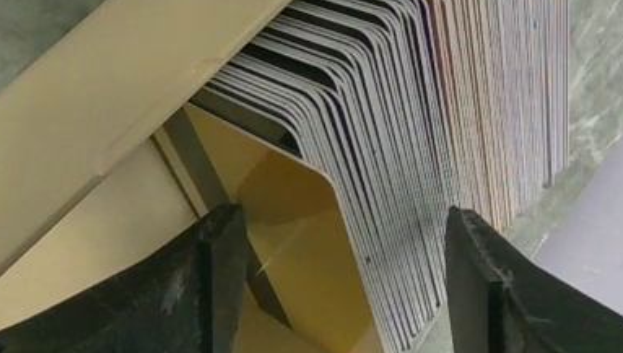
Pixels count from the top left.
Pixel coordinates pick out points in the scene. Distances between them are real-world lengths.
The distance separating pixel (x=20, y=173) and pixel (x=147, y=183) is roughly 5.1cm.
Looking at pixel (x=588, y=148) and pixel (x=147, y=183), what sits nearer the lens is pixel (x=147, y=183).
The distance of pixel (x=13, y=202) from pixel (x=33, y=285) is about 5.4cm.
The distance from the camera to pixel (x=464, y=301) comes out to 11.4cm.
